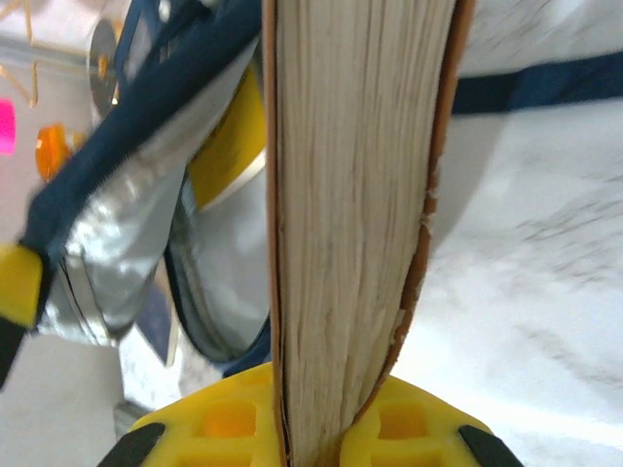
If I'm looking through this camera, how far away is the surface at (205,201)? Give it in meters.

0.42 m

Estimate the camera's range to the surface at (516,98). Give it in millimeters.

214 mm

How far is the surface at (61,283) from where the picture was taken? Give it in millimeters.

218 mm

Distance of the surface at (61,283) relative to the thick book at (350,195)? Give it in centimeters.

22 cm

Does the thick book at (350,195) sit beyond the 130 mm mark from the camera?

nope

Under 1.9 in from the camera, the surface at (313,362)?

nope

